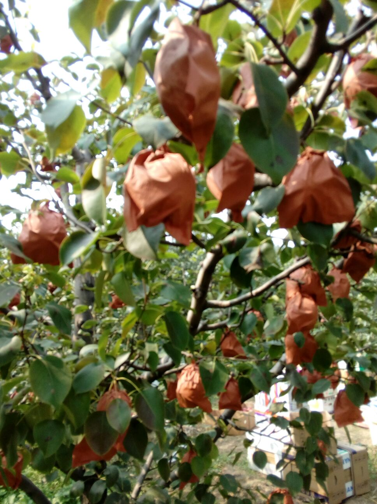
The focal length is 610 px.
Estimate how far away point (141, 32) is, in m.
0.712
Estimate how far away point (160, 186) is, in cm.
75.2
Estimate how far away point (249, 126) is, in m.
0.754
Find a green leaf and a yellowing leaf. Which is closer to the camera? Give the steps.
Green leaf: at (270, 143), depth ≈ 74.6 cm
Yellowing leaf: at (66, 132), depth ≈ 87.8 cm
Depths: 74.6 < 87.8
Answer: green leaf
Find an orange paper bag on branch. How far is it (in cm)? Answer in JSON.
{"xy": [189, 83], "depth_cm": 68.1}
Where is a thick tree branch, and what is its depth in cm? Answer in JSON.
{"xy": [329, 81], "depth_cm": 101.0}
